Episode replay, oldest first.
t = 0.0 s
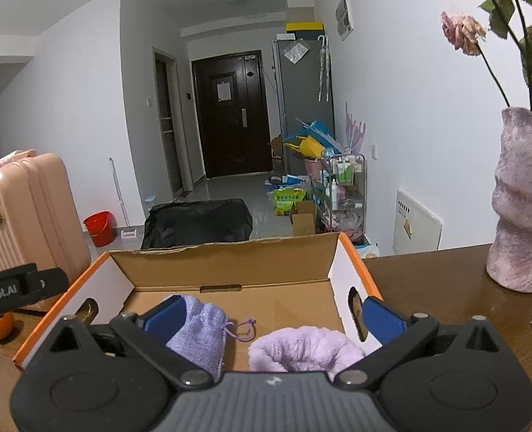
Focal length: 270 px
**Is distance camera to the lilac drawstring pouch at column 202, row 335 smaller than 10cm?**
Nope.

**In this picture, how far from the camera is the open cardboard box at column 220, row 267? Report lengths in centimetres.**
34.3

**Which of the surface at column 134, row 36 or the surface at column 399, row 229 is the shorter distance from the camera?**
surface at column 399, row 229

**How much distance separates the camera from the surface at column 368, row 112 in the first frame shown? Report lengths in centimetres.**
155.3

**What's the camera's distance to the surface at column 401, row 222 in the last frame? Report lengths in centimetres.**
116.7

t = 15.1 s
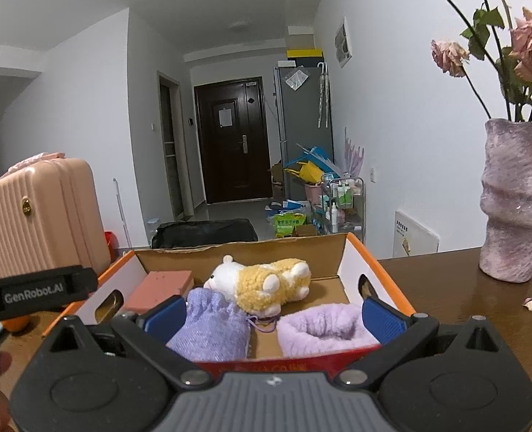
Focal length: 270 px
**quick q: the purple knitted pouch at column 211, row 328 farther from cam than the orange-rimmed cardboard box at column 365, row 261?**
Nope.

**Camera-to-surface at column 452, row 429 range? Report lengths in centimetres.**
2.9

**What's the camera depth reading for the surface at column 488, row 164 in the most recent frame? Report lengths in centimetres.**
29.9

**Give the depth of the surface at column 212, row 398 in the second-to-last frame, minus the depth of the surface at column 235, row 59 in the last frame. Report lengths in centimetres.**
-402.0

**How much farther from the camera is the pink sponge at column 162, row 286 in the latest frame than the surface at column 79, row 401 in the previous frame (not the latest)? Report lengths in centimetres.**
30.2

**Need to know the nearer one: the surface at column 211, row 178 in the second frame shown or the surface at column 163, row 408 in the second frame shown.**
surface at column 163, row 408 in the second frame shown

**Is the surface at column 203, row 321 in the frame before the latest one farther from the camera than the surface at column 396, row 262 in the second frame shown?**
Nope.

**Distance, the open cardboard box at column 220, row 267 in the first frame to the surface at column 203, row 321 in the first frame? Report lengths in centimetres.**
9.7

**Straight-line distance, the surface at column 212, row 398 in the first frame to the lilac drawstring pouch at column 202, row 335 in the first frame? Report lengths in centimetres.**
20.8

